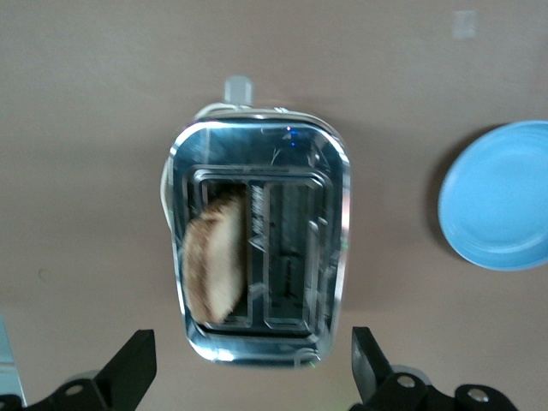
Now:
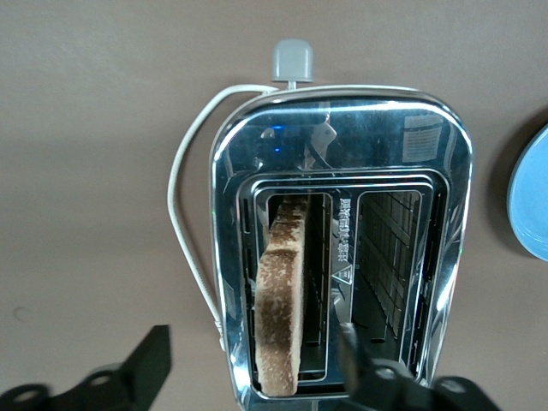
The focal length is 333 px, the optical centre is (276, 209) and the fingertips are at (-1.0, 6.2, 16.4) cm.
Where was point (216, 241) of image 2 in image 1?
[171, 211]
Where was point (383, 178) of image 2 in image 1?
[283, 174]
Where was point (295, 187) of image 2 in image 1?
[223, 177]
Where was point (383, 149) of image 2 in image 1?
[281, 154]
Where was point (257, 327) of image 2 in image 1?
[185, 266]
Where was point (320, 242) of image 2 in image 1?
[246, 219]
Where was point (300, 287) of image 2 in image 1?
[227, 249]
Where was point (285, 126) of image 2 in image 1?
[215, 135]
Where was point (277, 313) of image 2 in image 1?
[197, 257]
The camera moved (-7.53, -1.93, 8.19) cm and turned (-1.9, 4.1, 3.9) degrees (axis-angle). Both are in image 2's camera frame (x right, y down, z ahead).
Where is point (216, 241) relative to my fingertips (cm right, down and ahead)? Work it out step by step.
Same point in image 1: (171, 211)
Lens distortion: small
Corrected for the turn = (171, 211) rotated by (1.9, -4.1, -3.9) degrees = (144, 208)
Parallax in x = 144 − 216 = -72 px
Pixels from centre = 144 − 276 = -132 px
Depth = (focal length × move right − pixels from centre × move ahead) ÷ parallax = (333 × (-7.53) − (-132) × 8.19) ÷ (-72) = (-2507.49 − (-1081.08)) ÷ (-72) = -1426.41 ÷ (-72) = 19.8 cm
Right of the camera = (x − centre x) × depth ÷ focal length = (216 − 276) × 19.8 ÷ 333 = -3.6 cm
Down from the camera = (y − centre y) × depth ÷ focal length = (241 − 209) × 19.8 ÷ 333 = 1.9 cm
Offset = (right, down, depth) − fingertips = (-3.6, 1.9, 19.8) − (-1.0, 6.2, 16.4) = (-2.6, -4.3, 3.4) cm
Between the fingers? no
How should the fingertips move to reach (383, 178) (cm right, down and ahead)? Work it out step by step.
Same point in image 1: (283, 174)
Lens distortion: small
Corrected for the turn = (283, 174) rotated by (1.9, -4.1, -3.9) degrees = (256, 163)
Parallax in x = 256 − 383 = -127 px
Pixels from centre = 256 − 276 = -20 px
Depth = (focal length × move right − pixels from centre × move ahead) ÷ parallax = (333 × (-7.53) − (-20) × 8.19) ÷ (-127) = (-2507.49 − (-163.8)) ÷ (-127) = -2343.69 ÷ (-127) = 18.5 cm
Right of the camera = (x − centre x) × depth ÷ focal length = (383 − 276) × 18.5 ÷ 333 = 5.9 cm
Down from the camera = (y − centre y) × depth ÷ focal length = (178 − 209) × 18.5 ÷ 333 = -1.7 cm
Offset = (right, down, depth) − fingertips = (5.9, -1.7, 18.5) − (-1.0, 6.2, 16.4) = (6.9, -7.9, 2.1) cm
Between the fingers? no
